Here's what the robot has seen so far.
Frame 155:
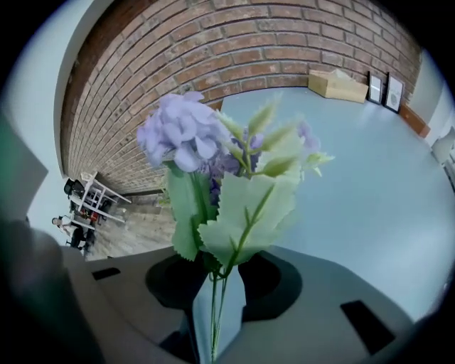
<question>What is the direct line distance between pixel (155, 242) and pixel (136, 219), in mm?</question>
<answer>Approximately 598 millimeters.</answer>
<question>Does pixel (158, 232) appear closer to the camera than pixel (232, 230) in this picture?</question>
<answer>no</answer>
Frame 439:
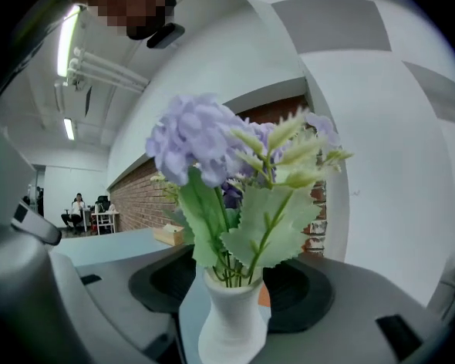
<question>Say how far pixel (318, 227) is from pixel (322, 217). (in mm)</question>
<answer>~37 millimeters</answer>
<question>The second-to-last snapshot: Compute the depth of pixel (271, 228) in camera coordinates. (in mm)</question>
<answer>Close to 64 millimeters.</answer>
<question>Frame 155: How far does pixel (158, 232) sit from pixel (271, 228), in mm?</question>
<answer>Close to 1382 millimeters.</answer>
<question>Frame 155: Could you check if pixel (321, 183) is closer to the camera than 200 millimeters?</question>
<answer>yes</answer>
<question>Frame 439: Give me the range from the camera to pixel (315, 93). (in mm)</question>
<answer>About 258 millimeters.</answer>
